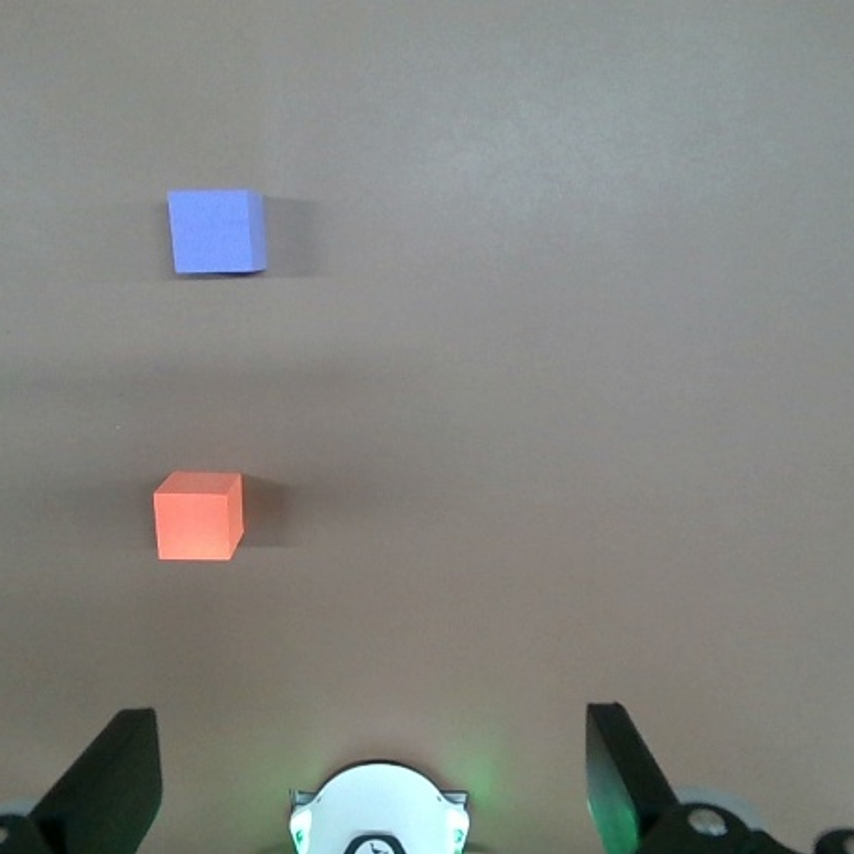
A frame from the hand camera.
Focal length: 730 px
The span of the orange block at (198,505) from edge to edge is 70mm.
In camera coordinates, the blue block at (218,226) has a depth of 548mm.
